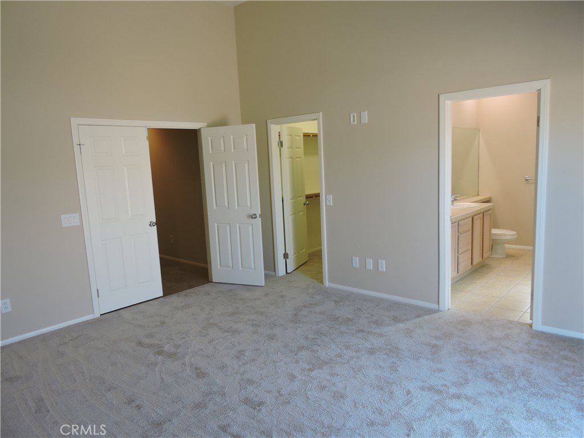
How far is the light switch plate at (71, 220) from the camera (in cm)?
412.3
